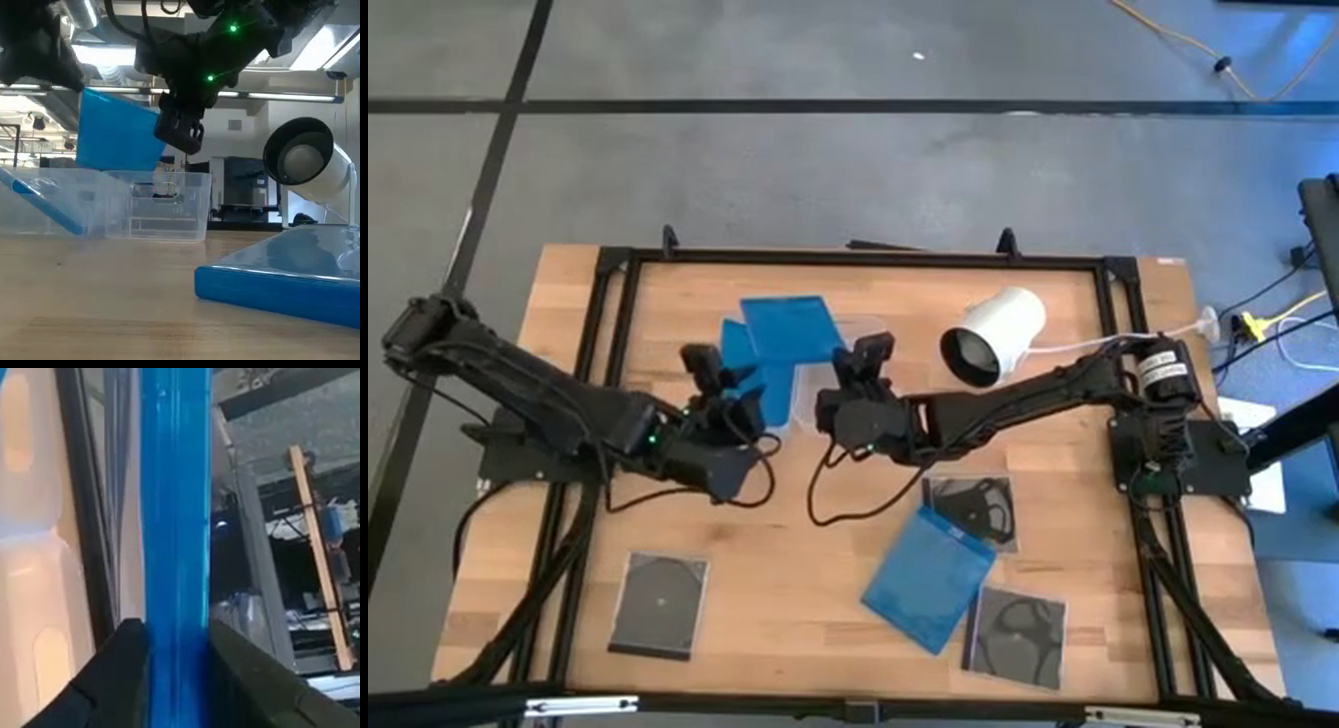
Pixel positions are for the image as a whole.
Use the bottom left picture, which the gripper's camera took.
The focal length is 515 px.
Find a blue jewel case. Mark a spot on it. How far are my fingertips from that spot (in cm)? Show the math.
Where the fingertips would meet: pixel (163, 647), depth ≈ 10.9 cm
Blue jewel case: pixel (176, 498), depth ≈ 9.0 cm
Forward = object depth − fingertip depth = 9.0 − 10.9 = -1.9 cm
Right of the fingertips ≈ 0.0 cm
Down from the fingertips ≈ -2.9 cm
Distance = √(forward² + right² + down²) = √((-1.9)² + 0.0² + (-2.9)²) = 3.5 cm
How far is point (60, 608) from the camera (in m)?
0.38
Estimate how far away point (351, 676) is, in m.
3.12
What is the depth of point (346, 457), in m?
3.58
